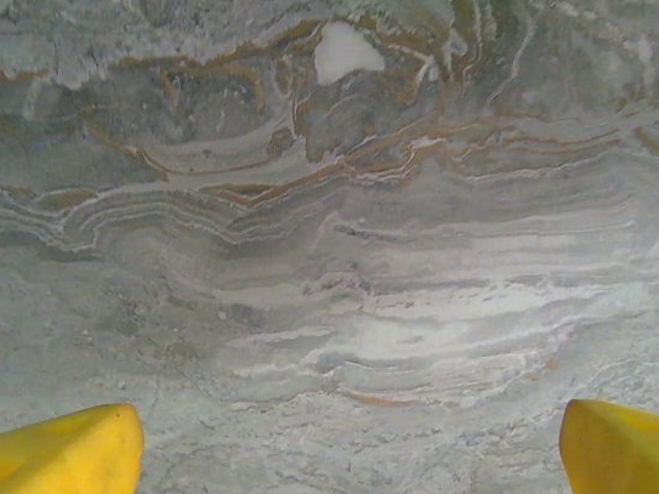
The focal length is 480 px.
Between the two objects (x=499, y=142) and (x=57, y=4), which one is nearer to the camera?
(x=57, y=4)

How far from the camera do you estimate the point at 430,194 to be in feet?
0.51

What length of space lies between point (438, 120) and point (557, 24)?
5.2 centimetres

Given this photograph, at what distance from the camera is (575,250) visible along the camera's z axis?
0.540ft

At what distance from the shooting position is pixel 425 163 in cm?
15.4

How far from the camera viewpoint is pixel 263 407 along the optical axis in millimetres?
155

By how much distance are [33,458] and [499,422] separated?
0.15 metres

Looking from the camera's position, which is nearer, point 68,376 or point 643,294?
point 68,376

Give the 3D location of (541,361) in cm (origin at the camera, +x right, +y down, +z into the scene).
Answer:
(7.6, 4.1, 16.7)

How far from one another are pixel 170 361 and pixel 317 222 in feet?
0.21

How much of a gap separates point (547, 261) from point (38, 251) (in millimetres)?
164

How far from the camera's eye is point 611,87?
16.0cm

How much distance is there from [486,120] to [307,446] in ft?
0.40

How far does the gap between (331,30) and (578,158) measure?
93mm

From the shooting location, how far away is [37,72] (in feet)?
0.45

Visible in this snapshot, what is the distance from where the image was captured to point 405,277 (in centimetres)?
15.7

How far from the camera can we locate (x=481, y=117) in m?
0.15

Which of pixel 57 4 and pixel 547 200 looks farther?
pixel 547 200

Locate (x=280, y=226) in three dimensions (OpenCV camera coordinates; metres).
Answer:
(-0.015, -0.006, 0.150)

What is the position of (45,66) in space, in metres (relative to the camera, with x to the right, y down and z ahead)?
(-0.081, -0.052, 0.137)

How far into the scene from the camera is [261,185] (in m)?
0.15
